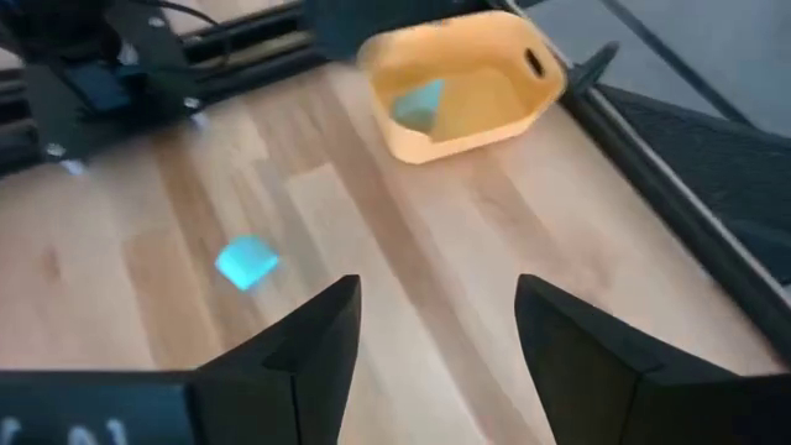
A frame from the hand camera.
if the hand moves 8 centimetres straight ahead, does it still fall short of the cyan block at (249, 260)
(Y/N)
Y
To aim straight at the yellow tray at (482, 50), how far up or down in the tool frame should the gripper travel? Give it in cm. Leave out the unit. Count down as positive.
-7.6
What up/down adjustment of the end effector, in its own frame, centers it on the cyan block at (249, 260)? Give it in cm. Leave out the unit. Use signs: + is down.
7.3
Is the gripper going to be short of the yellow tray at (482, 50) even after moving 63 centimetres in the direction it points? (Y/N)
N
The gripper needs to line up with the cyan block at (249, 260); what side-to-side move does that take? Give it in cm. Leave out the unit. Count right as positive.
-12.4
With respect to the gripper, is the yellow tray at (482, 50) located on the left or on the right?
right
